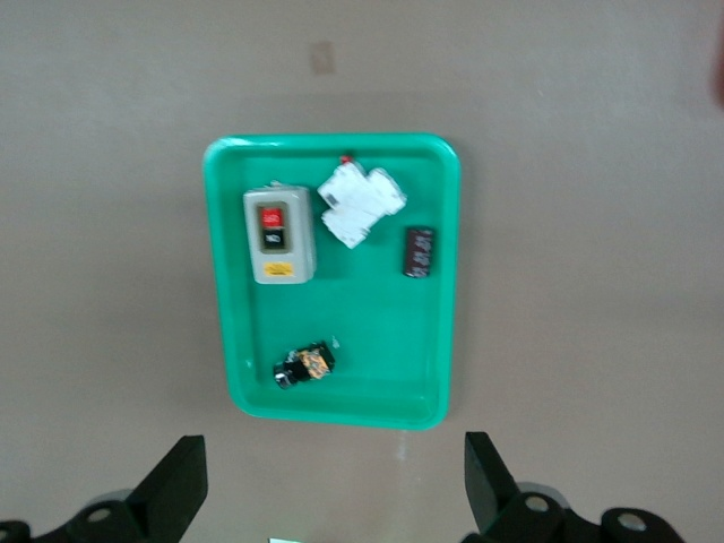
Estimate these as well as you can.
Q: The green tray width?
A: 26.2 cm
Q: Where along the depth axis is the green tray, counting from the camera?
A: 50.5 cm
